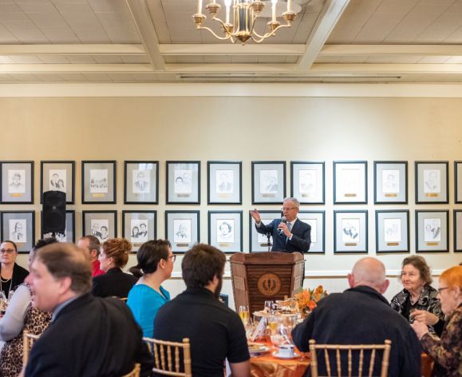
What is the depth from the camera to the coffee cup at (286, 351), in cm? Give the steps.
Edges: (277, 351), (294, 351)
Actual size across the view ≈ 9.8 cm
Apparent size = 294 − 277 = 17 px
Focal length ≈ 590 px
Depth = focal length × actual size / apparent size = 590 × 9.8 / 17 = 340.1 cm
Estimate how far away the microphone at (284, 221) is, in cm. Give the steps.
Edges: (284, 216), (281, 234)
Actual size across the view ≈ 21.7 cm
Apparent size = √((284 − 281)² + (234 − 216)²) = 18 px
Depth = focal length × actual size / apparent size = 590 × 21.7 / 18 = 711.3 cm
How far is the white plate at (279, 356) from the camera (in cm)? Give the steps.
Edges: (272, 355), (301, 355)
Actual size across the view ≈ 16.8 cm
Apparent size = 301 − 272 = 29 px
Depth = focal length × actual size / apparent size = 590 × 16.8 / 29 = 341.8 cm
